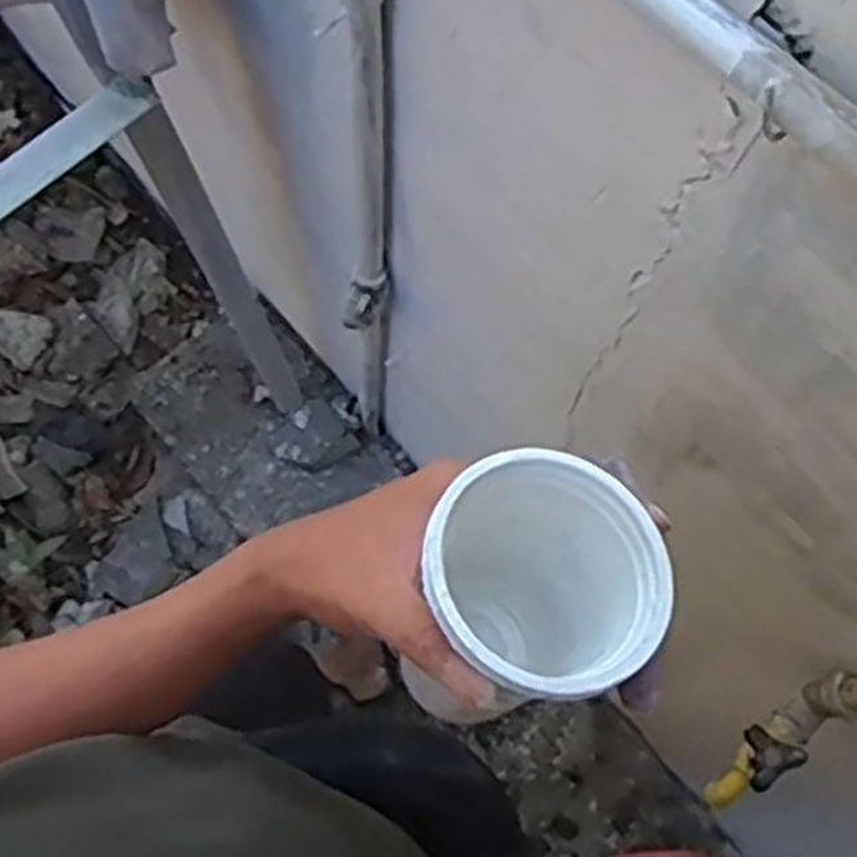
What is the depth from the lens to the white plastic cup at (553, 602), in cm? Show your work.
Edges: (510, 448), (510, 711)
Real size parallel to the image plane ~ 10.6 cm
Size in pixels = 711 - 448 = 263 px
Focal length ~ 1020 px
Depth = focal length * real size / size in pixels = 1020 * 10.6 / 263 = 41.1 cm
